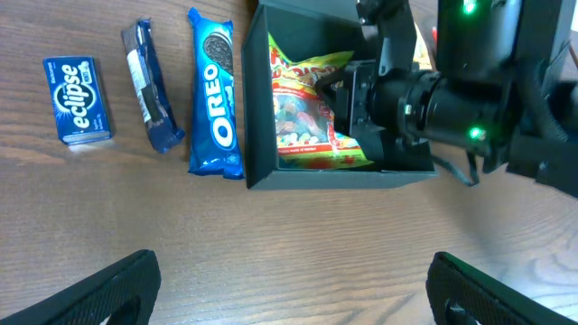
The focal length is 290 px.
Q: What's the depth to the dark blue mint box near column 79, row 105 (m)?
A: The camera is 0.257 m from the dark blue mint box near column 79, row 105.
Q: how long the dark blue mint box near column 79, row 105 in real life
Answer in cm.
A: That's around 7.9 cm.
